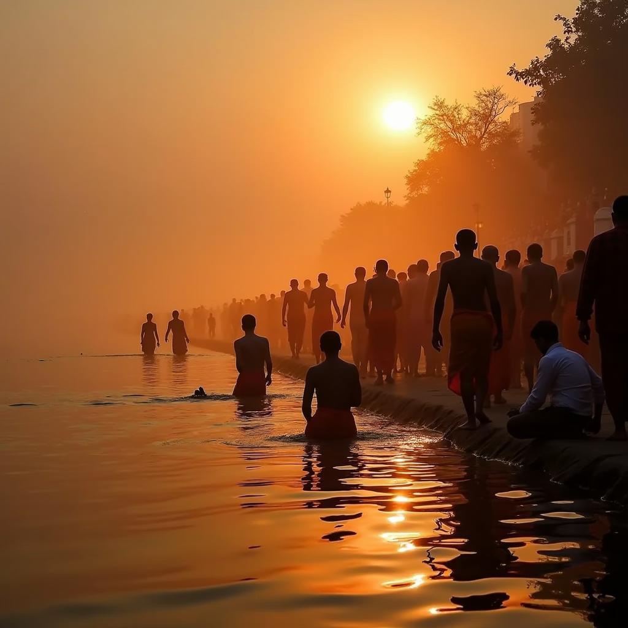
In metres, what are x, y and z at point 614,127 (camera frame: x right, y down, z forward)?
(11.85, -7.33, 41.25)

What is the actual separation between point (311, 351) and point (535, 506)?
31.2 metres

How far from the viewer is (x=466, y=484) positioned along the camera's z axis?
8.73 metres

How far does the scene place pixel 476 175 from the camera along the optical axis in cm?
6975

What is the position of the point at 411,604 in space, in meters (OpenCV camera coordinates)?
(0.46, 1.38, 4.97)

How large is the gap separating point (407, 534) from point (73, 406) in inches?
476

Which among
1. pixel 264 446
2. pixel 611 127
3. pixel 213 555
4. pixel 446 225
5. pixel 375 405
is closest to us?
pixel 213 555

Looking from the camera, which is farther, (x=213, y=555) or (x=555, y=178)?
(x=555, y=178)

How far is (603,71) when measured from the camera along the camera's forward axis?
135ft

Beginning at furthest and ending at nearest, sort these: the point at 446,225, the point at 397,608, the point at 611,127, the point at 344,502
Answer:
the point at 446,225, the point at 611,127, the point at 344,502, the point at 397,608

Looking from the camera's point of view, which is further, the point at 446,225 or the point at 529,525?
the point at 446,225

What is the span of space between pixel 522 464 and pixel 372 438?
259 cm

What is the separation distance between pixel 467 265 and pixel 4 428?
670cm

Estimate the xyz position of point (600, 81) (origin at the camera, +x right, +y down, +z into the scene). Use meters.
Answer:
(11.31, -9.18, 41.31)

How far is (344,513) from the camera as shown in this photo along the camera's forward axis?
739cm

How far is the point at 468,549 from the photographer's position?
6.14 m

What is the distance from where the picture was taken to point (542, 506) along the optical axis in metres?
7.66

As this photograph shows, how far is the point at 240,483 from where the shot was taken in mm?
8828

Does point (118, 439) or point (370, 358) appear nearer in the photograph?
point (118, 439)

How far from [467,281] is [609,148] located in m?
32.4

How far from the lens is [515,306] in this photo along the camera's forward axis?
14156mm

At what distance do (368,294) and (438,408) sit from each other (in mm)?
4393

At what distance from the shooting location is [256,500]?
7.95 meters
